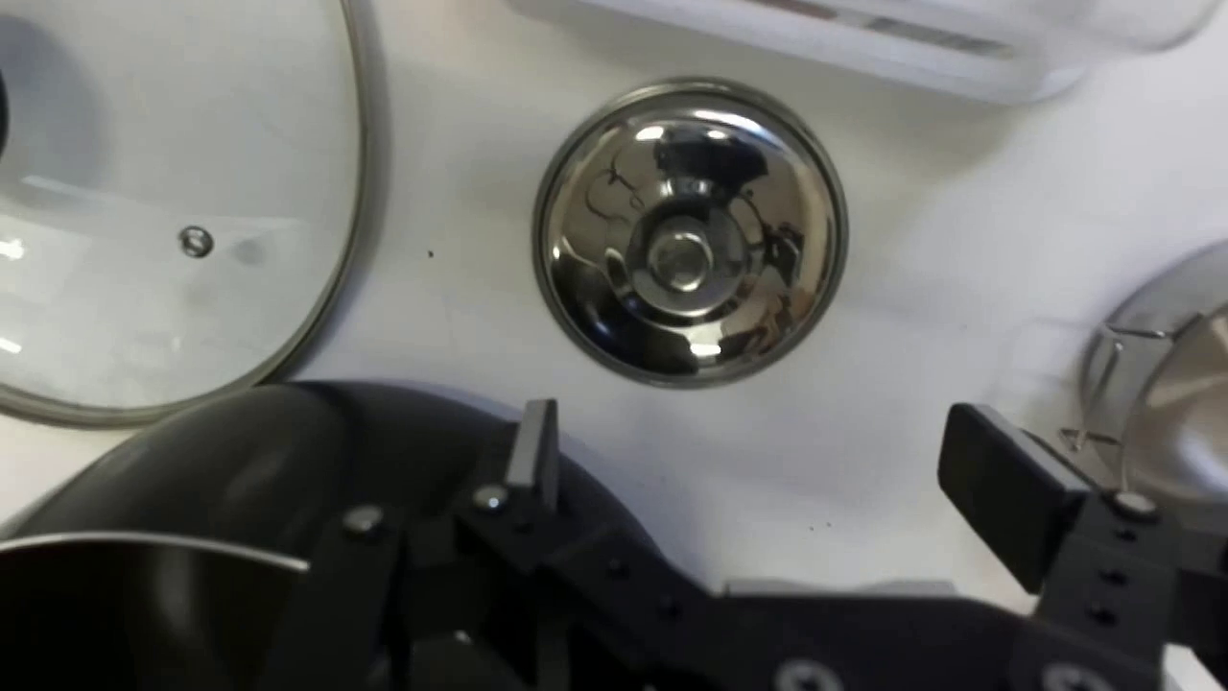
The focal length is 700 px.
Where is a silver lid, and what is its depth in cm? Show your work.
Position in the image: (691, 317)
Edges: (531, 232), (847, 232)
Span in pixels = 847 − 531 = 316 px
Actual span ≈ 9.5 cm
Distance = focal length × actual span / span in pixels = 700 × 9.5 / 316 = 21.0 cm
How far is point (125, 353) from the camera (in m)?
0.263
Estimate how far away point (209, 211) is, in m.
0.235
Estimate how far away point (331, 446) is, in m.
0.178
